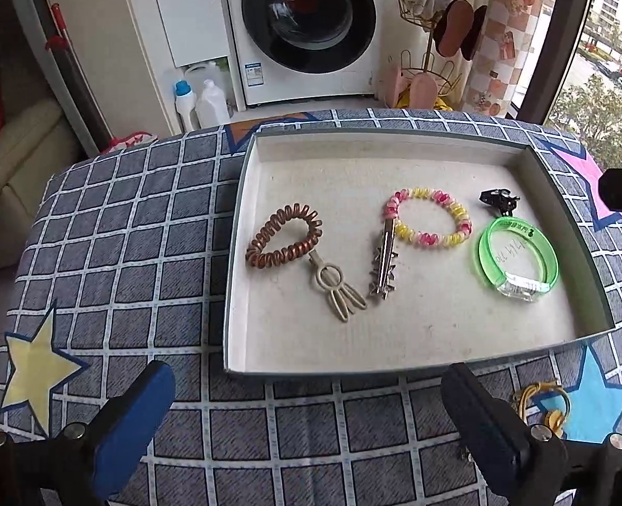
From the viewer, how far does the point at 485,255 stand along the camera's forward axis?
221 millimetres

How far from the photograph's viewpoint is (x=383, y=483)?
15.2 centimetres

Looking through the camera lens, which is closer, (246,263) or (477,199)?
(246,263)

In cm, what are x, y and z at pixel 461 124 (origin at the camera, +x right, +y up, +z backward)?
(18.1, 15.7, -33.3)

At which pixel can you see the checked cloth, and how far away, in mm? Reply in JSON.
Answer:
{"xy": [138, 239], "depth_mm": 259}

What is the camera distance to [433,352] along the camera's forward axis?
19.5 centimetres

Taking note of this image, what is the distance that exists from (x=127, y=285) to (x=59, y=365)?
9.7cm

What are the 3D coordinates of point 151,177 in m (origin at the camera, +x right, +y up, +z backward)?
(-0.169, 0.083, -0.304)

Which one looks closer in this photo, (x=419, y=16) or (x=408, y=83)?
(x=419, y=16)

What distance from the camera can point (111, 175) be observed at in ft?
1.017

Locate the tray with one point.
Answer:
[406,361]

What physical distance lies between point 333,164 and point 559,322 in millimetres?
249

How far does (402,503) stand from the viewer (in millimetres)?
143

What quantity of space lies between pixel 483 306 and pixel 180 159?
32.1 centimetres

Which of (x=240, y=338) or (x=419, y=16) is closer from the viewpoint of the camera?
(x=240, y=338)

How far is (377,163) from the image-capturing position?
0.294 meters

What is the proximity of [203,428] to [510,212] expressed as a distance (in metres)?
0.303

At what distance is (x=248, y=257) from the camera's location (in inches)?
9.12

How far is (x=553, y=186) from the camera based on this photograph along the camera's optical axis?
241mm
